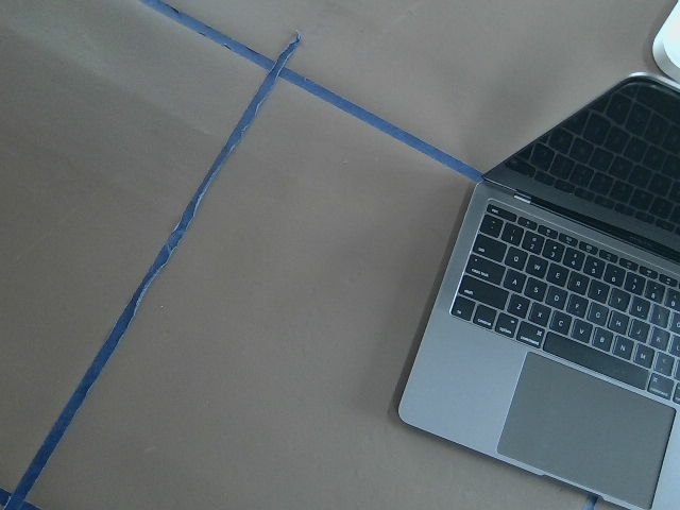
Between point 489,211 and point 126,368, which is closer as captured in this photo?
point 126,368

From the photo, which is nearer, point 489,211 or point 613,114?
point 613,114

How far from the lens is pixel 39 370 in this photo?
1.228 feet

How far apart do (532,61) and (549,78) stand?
22 millimetres

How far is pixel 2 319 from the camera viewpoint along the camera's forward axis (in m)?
0.377

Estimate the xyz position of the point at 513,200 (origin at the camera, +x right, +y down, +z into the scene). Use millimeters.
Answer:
(150, -50, 428)

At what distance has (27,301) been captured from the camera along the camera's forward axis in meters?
0.381

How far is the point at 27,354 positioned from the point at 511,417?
38.2 centimetres

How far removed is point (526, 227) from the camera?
426mm

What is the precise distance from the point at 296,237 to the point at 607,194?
240mm

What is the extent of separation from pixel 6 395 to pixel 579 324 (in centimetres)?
45.7

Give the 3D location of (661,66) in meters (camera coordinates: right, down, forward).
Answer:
(0.304, -0.182, 0.466)

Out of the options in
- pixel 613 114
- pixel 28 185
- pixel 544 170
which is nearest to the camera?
pixel 613 114

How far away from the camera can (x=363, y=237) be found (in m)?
0.414

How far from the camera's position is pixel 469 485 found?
0.391 m

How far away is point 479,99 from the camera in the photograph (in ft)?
1.457

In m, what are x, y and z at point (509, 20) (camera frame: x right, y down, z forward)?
(0.157, -0.221, 0.459)

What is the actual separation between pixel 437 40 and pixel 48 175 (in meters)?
0.353

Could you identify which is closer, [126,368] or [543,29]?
[126,368]

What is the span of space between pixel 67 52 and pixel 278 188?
212 millimetres

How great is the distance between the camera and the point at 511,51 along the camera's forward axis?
45.5 centimetres

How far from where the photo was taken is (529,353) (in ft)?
1.343

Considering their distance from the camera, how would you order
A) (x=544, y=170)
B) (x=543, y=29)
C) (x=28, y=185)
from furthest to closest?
(x=543, y=29), (x=28, y=185), (x=544, y=170)
